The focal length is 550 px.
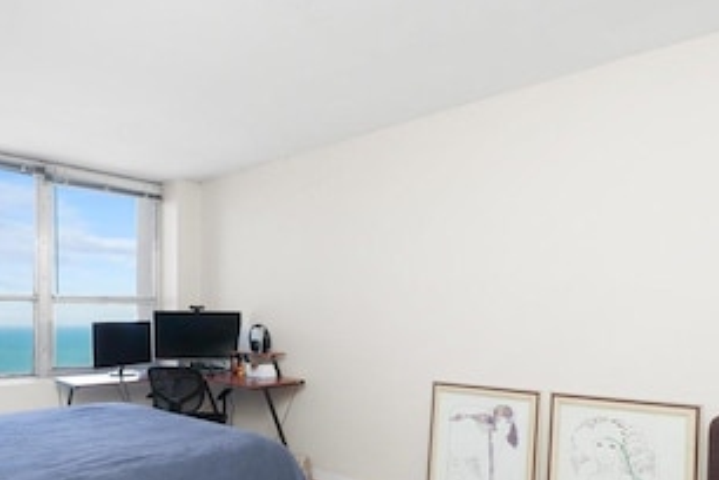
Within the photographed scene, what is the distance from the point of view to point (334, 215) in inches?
164

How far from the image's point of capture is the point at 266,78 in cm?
313

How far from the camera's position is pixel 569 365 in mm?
2947

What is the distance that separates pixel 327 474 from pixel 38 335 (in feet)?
8.63

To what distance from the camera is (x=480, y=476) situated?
3058 mm

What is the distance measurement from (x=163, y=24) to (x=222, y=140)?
63.0 inches

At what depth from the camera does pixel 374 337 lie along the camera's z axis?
3822 millimetres

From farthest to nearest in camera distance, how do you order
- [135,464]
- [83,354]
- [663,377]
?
[83,354]
[663,377]
[135,464]

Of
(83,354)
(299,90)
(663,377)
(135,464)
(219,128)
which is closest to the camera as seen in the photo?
(135,464)

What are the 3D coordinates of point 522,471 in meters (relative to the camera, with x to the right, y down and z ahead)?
(0.89, 1.29, 2.93)

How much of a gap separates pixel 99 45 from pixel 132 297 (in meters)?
2.93

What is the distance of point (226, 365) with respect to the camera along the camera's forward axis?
4461 millimetres

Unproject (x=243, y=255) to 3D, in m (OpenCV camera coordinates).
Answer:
(-1.04, 0.17, 4.88)

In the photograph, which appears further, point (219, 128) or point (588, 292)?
point (219, 128)

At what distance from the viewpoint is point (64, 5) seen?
7.82 feet

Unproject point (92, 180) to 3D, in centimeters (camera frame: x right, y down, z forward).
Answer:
(-233, -48, 484)

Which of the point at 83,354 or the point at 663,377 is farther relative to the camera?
the point at 83,354

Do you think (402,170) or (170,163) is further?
(170,163)

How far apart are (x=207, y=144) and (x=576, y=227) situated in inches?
105

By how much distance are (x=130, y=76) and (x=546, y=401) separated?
284 cm

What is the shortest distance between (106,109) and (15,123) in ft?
2.41

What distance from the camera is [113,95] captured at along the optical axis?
10.8 ft

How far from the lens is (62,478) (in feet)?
5.39
